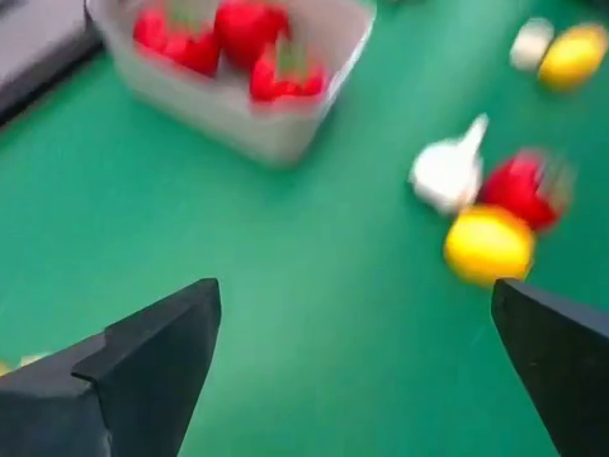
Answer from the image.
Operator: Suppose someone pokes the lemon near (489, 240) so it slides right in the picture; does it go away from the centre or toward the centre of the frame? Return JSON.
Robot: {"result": "away from the centre"}
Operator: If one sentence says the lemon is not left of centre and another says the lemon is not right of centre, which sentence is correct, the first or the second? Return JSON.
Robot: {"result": "the first"}
